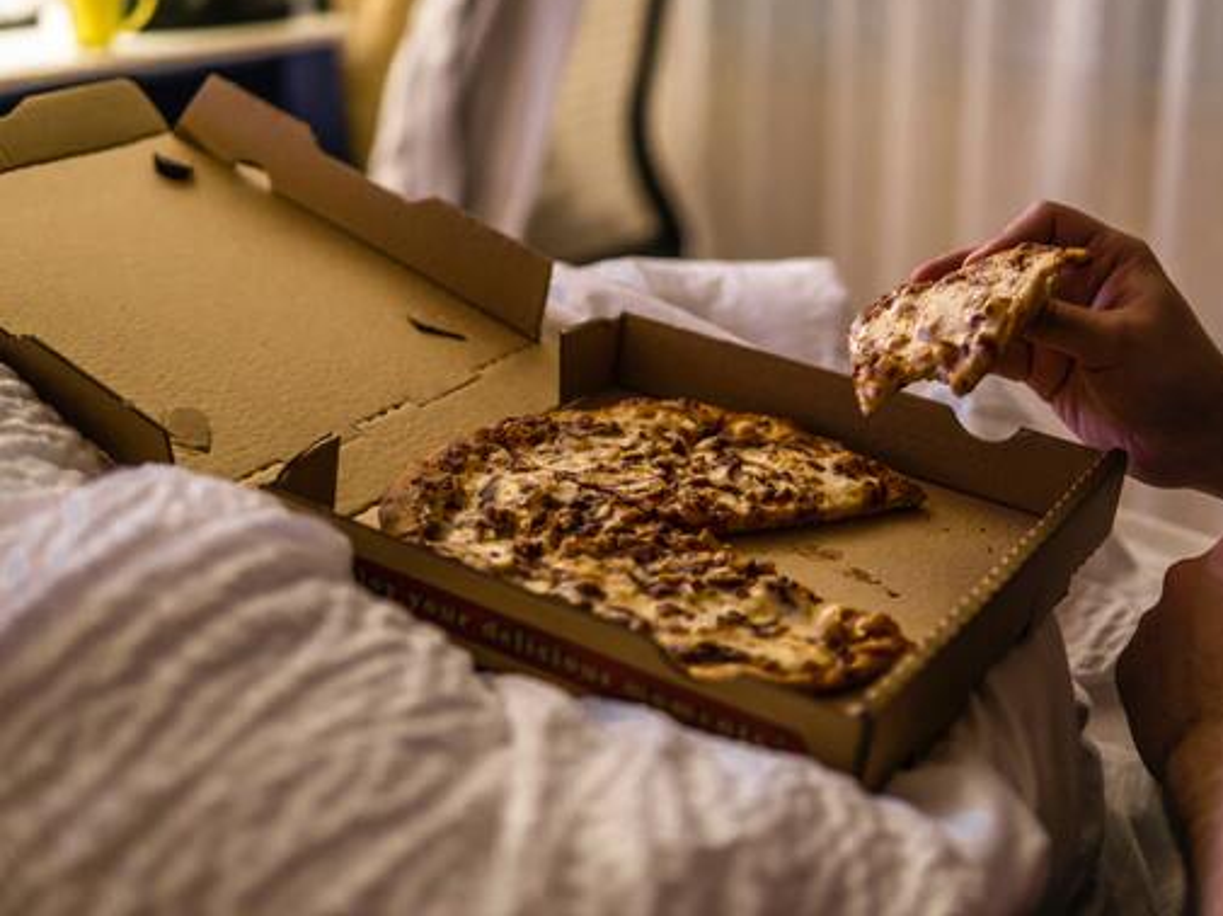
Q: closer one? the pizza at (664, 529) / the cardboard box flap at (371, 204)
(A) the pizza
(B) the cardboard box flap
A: (A)
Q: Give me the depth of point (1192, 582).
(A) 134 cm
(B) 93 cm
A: (A)
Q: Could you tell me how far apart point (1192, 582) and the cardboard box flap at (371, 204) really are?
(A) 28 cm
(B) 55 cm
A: (B)
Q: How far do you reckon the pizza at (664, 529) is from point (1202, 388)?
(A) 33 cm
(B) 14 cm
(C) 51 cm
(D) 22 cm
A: (A)
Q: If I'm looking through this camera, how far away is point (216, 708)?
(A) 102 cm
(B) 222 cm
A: (A)
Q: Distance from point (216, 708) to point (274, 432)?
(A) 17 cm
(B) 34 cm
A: (B)
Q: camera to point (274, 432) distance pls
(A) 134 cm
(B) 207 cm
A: (A)
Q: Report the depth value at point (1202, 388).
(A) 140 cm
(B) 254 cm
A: (A)
